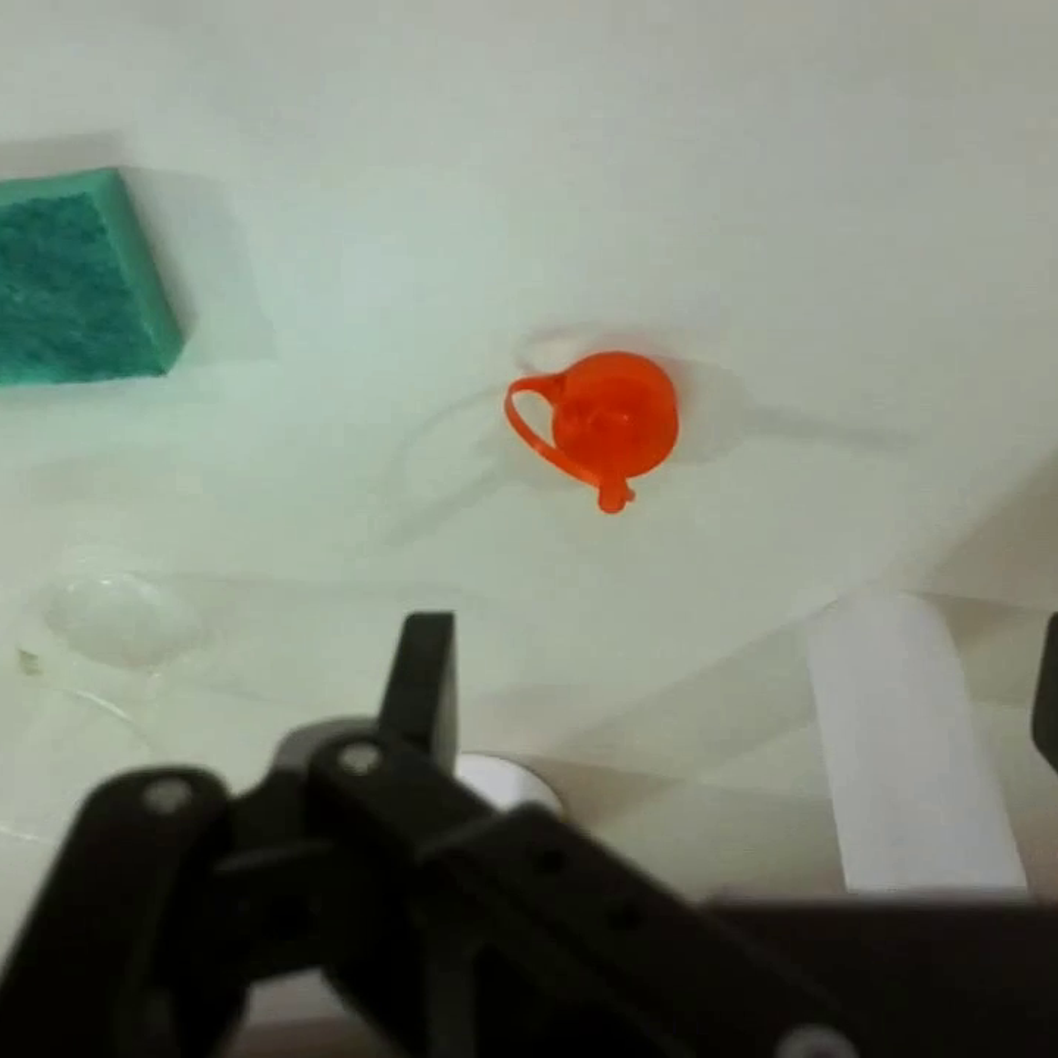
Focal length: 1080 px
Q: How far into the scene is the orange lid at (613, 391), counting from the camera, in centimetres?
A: 34.3 cm.
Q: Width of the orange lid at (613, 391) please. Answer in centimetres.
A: 4.4 cm.
